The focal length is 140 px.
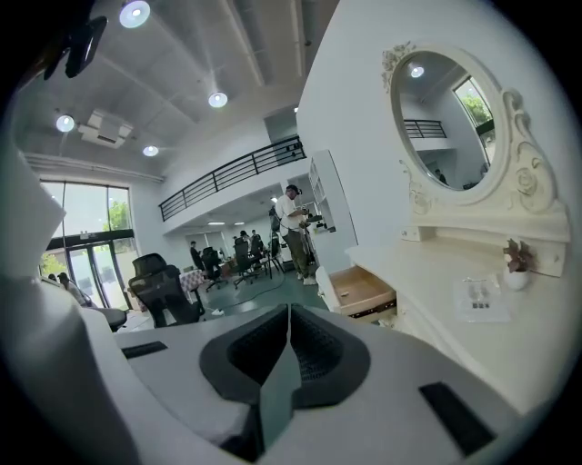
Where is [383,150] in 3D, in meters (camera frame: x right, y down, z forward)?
(0.598, -0.541, 0.705)

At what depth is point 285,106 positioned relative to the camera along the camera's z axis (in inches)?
151.03

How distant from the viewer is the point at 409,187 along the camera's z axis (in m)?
0.58

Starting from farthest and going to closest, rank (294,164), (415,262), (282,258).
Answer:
(294,164), (282,258), (415,262)

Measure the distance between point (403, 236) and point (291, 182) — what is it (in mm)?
3989

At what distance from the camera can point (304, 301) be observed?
169.8 cm

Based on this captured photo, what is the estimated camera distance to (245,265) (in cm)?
318.5

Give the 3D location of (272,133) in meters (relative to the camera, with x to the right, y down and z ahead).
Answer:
(-0.747, -4.083, 4.838)

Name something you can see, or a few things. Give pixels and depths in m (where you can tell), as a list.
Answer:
- open drawer (363, 291): 0.552 m
- oval mirror (446, 123)

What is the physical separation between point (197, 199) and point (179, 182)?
4.266ft

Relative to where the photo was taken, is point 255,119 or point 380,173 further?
point 255,119

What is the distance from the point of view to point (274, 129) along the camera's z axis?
4.78 metres

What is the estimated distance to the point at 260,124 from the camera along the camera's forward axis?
3.96 metres

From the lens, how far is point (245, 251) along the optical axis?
328.6cm

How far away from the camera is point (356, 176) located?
122.6cm

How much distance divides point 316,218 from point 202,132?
5.46m

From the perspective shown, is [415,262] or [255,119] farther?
[255,119]

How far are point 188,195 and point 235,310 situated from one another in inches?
180.75
